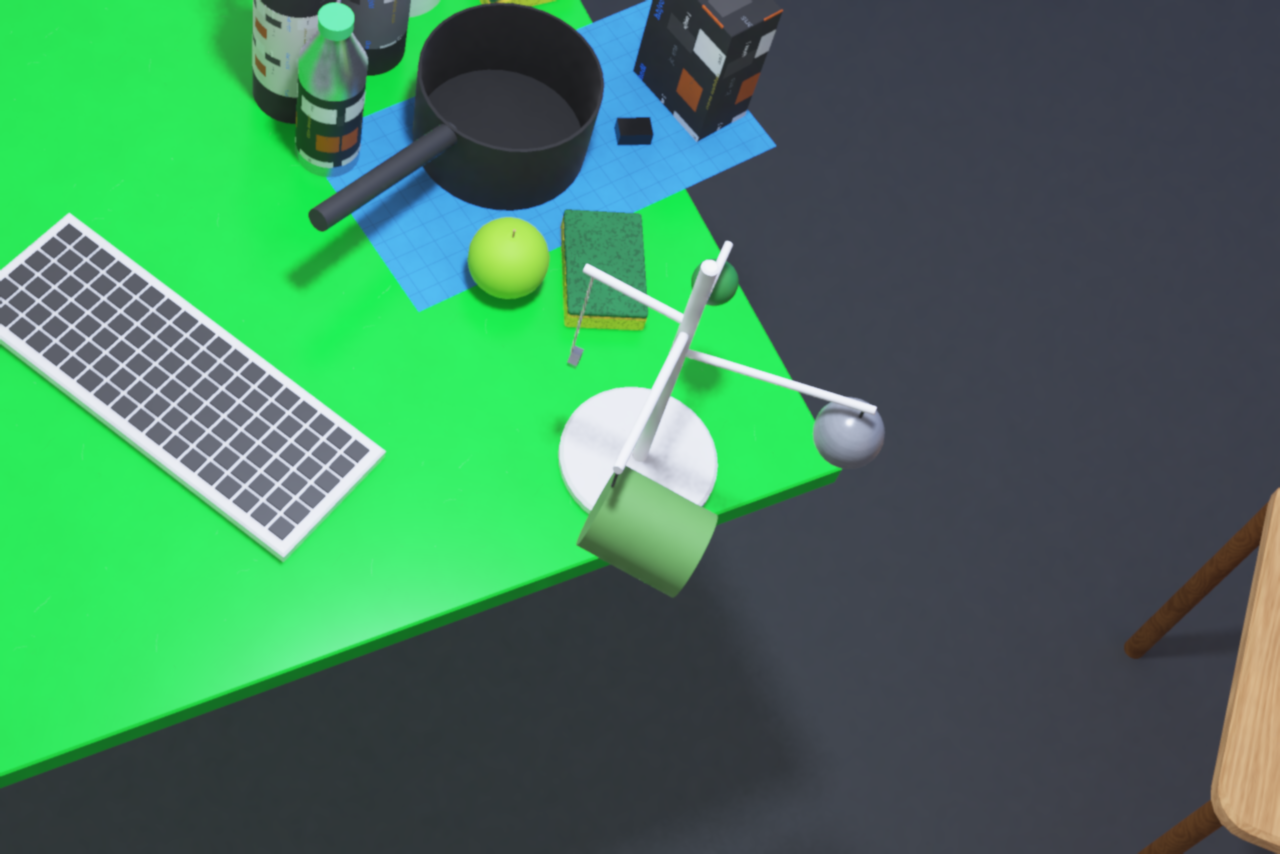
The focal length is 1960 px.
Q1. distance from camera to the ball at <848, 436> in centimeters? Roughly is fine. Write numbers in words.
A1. one hundred fifty-two centimetres

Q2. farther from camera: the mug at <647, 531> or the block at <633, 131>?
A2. the block

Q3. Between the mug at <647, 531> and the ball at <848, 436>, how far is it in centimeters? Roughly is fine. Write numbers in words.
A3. nineteen centimetres

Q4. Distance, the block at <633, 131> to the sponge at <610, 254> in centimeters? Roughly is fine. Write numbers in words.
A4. fifteen centimetres

